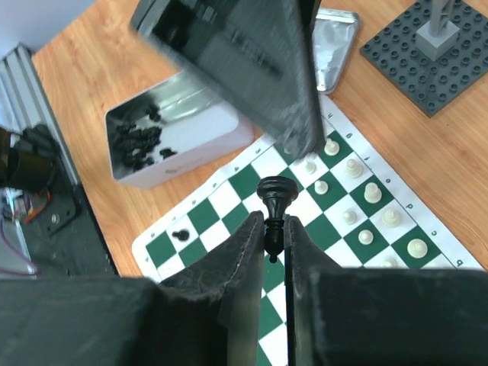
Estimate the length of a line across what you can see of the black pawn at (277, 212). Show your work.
Physical size ≈ 3.7 cm
Endpoints: (277, 176), (277, 260)
Size in the image = 260 - 176 = 84 px
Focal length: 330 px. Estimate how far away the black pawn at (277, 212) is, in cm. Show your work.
Depth = focal length * physical size / size in the image = 330 * 3.7 / 84 = 14.5 cm
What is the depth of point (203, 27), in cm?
13.5
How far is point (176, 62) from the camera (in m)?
0.131
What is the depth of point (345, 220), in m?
0.372
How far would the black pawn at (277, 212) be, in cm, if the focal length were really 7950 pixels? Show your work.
Depth = focal length * physical size / size in the image = 7950 * 3.7 / 84 = 350.2 cm
